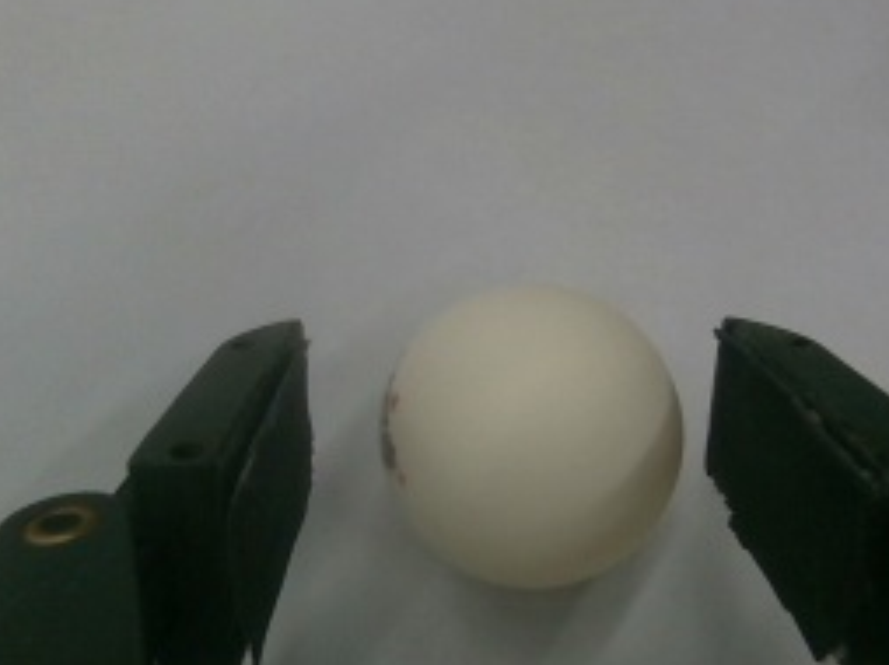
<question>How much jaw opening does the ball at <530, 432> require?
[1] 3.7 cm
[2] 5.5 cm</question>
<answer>[1] 3.7 cm</answer>
